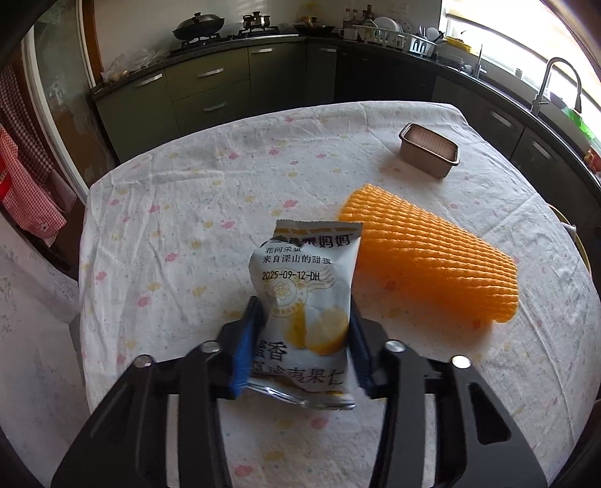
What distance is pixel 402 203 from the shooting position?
5.69 inches

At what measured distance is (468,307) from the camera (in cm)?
11.2

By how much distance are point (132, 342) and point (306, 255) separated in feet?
0.40

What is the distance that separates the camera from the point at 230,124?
8.55 inches

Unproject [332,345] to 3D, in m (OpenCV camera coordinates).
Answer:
(0.015, 0.042, 0.092)

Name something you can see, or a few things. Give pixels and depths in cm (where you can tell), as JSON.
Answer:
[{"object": "red checked cloth", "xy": [22, 180]}, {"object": "brown plastic tray", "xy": [430, 155], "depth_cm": 18.9}, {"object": "white flowered cloth", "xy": [187, 225], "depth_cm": 16.3}, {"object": "orange foam fruit net", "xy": [431, 262]}, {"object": "tap", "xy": [543, 82]}, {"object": "white snack wrapper", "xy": [306, 289], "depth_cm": 9.9}]

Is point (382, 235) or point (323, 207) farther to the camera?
point (323, 207)

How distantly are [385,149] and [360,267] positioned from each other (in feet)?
0.54

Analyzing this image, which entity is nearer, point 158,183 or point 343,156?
point 158,183

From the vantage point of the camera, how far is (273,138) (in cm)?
21.9

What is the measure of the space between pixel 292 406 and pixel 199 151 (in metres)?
0.22

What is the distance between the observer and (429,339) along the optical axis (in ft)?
0.37

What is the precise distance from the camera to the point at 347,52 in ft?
2.81

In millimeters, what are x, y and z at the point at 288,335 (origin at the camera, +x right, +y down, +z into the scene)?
(-4, 38, 94)

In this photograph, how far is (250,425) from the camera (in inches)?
3.50

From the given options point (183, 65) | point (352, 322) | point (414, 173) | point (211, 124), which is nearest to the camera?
point (352, 322)

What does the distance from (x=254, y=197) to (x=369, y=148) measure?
13.9 centimetres

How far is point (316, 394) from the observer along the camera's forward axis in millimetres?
90
